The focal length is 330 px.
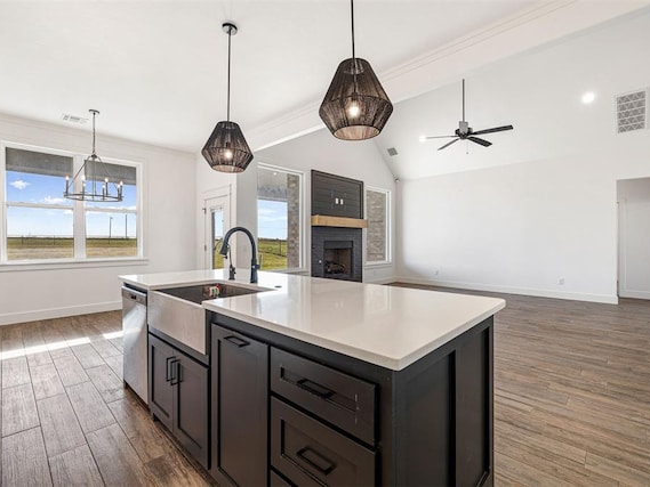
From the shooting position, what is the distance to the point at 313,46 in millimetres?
2857

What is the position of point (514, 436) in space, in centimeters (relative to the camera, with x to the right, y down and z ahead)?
(116, 117, 193)

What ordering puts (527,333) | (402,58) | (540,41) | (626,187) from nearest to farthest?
(540,41) < (402,58) < (527,333) < (626,187)

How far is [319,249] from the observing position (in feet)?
21.5

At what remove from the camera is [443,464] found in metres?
1.12

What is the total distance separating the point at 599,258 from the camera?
5784 mm

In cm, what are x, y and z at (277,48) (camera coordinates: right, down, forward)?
(-42, -174, 291)

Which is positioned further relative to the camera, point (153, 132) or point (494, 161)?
point (494, 161)

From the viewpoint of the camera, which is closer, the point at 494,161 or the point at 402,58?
the point at 402,58

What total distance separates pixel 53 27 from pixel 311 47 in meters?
2.04

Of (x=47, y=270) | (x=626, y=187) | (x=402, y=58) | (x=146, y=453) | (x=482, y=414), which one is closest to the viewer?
(x=482, y=414)

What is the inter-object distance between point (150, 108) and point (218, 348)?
12.7 feet

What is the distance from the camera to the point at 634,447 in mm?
1778

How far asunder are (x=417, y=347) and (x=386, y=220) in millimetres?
8022

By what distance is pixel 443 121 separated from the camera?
20.9 ft

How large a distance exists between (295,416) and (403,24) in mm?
2821

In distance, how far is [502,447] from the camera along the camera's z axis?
1831 mm

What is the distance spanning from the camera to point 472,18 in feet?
8.01

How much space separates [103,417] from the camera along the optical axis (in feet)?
7.30

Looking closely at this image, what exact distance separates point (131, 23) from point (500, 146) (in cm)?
643

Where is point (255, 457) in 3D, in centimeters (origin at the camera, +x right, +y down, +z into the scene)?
(-27, 85, 130)

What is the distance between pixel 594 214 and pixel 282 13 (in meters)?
6.42

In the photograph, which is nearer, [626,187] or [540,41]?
[540,41]
